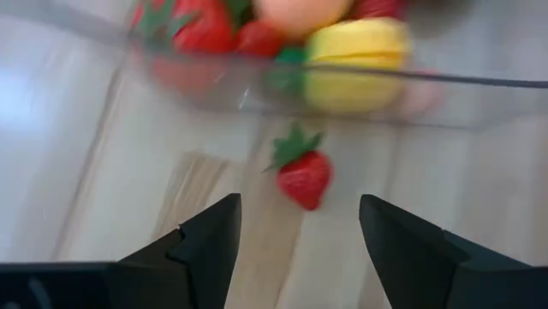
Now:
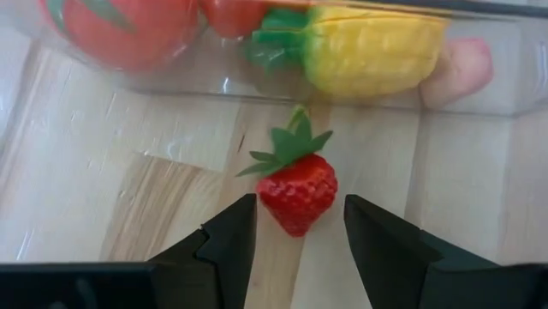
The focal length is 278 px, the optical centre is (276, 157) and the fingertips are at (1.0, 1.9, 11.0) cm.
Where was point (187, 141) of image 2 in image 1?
[220, 142]
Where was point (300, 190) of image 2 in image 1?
[305, 175]
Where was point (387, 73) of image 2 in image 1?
[362, 97]
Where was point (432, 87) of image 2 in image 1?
[400, 106]
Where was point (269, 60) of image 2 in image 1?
[280, 87]
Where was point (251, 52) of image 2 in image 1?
[268, 81]
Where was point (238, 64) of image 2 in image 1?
[259, 89]
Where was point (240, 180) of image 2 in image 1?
[258, 170]
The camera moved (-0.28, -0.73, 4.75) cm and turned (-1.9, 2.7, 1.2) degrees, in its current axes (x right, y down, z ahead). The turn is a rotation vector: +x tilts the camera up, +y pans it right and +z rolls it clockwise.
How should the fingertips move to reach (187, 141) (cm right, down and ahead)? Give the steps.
Match in image 1: (220, 142)
Lens distortion: small
Corrected for the turn = (220, 142) rotated by (1.9, -2.7, -1.2) degrees = (206, 134)
Shift in x = 206 − 187 = 19 px
Pixels from centre = 206 − 276 = -70 px
Depth = (focal length × move right − pixels from centre × move ahead) / shift = (278 × (-0.28) − (-70) × 4.75) / 19 = (-77.84 − (-332.5)) / 19 = 254.66 / 19 = 13.4 cm
Right of the camera = (x − centre x) × depth / focal length = (187 − 276) × 13.4 / 278 = -4.3 cm
Down from the camera = (y − centre y) × depth / focal length = (141 − 157) × 13.4 / 278 = -0.8 cm
Offset = (right, down, depth) − fingertips = (-4.3, -0.8, 13.4) − (1.0, 1.9, 11.0) = (-5.3, -2.7, 2.4) cm
Between the fingers? no
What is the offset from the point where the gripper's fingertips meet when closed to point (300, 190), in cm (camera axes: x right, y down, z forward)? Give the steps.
Match in image 1: (305, 175)
Lens distortion: small
Corrected for the turn = (305, 175) rotated by (1.9, -2.7, -1.2) degrees = (292, 165)
Shift in y = 165 − 190 = -25 px
Pixels from centre = 165 − 157 = 8 px
Depth = (focal length × move down − pixels from centre × move ahead) / shift = (278 × (-0.73) − 8 × 4.75) / (-25) = (-202.94 − 38) / (-25) = -240.94 / (-25) = 9.6 cm
Right of the camera = (x − centre x) × depth / focal length = (300 − 276) × 9.6 / 278 = 0.8 cm
Down from the camera = (y − centre y) × depth / focal length = (190 − 157) × 9.6 / 278 = 1.1 cm
Offset = (right, down, depth) − fingertips = (0.8, 1.1, 9.6) − (1.0, 1.9, 11.0) = (-0.2, -0.8, -1.4) cm
Between the fingers? maybe
